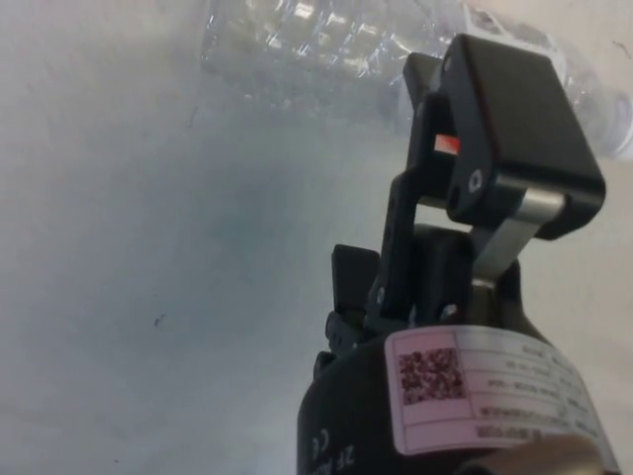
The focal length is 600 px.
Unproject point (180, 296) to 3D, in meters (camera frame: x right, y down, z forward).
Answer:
(-0.097, 0.034, 0.426)

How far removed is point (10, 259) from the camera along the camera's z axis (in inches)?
15.52

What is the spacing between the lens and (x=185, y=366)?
1.579 feet

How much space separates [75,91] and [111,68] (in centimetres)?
2.4

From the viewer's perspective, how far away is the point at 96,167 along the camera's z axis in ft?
1.146

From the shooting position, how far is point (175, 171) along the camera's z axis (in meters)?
0.354

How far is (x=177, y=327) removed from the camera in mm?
448

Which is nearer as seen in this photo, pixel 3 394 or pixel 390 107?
pixel 390 107

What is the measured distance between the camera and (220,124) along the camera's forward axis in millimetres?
334

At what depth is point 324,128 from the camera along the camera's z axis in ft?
1.114

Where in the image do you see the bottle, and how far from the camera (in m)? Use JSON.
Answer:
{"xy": [316, 45], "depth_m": 0.245}

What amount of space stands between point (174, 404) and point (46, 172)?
0.245m

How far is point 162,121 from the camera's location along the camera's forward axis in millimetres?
331

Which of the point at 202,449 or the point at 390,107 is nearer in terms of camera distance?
the point at 390,107

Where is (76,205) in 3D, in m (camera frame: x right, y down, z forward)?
(-0.146, -0.026, 0.367)

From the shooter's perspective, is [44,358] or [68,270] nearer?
[68,270]

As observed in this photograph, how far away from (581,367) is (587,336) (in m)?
0.041

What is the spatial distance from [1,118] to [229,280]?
170 mm
